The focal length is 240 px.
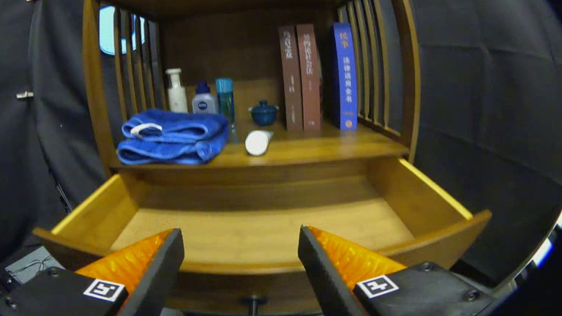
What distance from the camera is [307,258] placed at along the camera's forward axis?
0.126m

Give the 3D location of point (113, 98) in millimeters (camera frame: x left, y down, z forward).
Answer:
(735, -291, 838)

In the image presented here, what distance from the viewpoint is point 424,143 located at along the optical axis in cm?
91.8

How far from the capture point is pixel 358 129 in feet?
1.695

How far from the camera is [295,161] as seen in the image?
0.364 meters

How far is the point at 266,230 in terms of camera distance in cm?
37.8

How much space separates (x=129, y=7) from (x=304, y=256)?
1.924 ft

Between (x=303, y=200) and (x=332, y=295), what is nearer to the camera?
(x=332, y=295)

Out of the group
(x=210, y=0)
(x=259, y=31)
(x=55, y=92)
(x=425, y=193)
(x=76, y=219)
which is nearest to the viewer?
(x=76, y=219)

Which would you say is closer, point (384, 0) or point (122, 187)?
point (122, 187)

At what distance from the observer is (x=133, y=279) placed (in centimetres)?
7.6

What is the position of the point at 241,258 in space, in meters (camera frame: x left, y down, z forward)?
(0.052, 0.170, 0.318)

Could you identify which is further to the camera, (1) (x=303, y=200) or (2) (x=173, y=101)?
(2) (x=173, y=101)

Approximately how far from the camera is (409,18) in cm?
29.7

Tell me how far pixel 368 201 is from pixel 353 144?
0.131m

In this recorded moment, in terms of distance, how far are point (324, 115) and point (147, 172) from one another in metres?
0.486

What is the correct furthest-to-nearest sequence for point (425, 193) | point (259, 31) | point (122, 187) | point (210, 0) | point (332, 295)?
point (259, 31)
point (210, 0)
point (122, 187)
point (425, 193)
point (332, 295)

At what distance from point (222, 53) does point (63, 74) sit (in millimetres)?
930

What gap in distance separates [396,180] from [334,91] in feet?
0.896

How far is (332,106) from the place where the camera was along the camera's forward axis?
56.1 cm

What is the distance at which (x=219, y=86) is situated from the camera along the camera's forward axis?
1.683 feet

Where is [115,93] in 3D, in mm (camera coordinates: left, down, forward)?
(724, -314, 836)

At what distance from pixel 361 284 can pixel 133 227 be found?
41.6 cm
